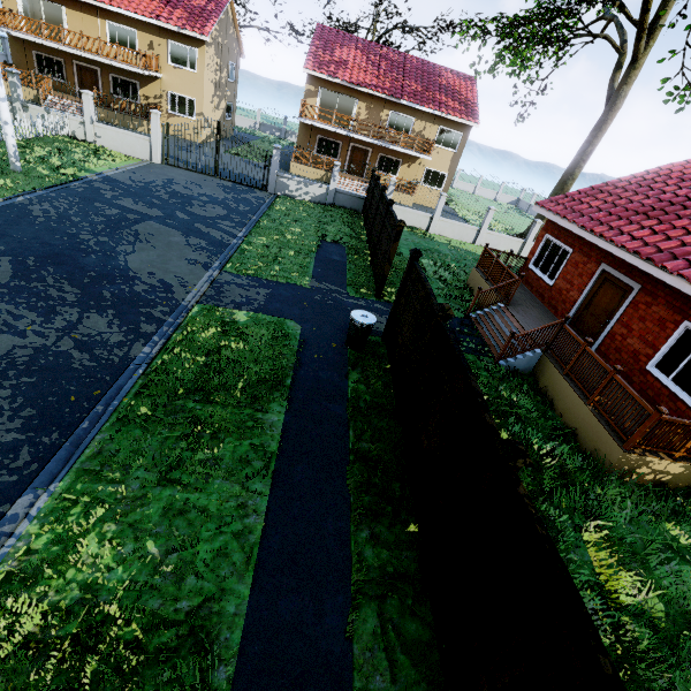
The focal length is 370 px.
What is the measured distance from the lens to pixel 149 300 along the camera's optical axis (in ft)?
30.3

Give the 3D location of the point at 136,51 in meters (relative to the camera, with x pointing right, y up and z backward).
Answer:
(-13.30, 18.74, -23.68)

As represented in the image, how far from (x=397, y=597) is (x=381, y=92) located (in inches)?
1215

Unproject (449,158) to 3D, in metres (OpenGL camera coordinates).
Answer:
(8.46, 15.15, -29.57)

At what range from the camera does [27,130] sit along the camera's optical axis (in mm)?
17119

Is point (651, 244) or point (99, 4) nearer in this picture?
point (651, 244)

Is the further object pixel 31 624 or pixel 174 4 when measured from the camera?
pixel 174 4

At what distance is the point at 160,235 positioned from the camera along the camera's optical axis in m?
12.6

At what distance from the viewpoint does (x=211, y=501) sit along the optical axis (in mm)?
5272

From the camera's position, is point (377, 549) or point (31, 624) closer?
point (31, 624)

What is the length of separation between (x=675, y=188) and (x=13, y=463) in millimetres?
17845

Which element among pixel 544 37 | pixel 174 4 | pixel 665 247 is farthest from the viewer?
pixel 174 4

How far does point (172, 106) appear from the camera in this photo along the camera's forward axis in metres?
27.8

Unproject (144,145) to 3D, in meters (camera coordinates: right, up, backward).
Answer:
(-10.87, 10.82, -20.16)

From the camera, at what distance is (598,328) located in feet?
35.8

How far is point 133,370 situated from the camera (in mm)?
7171

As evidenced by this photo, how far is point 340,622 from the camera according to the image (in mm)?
4389

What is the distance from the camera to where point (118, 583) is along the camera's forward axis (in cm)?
426

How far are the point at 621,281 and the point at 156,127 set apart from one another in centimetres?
2232

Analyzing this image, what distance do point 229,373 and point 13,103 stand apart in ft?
74.1

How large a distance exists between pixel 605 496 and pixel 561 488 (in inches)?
36.3

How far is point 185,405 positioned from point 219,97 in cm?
3347

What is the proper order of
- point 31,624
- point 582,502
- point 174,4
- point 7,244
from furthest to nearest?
point 174,4 → point 7,244 → point 582,502 → point 31,624
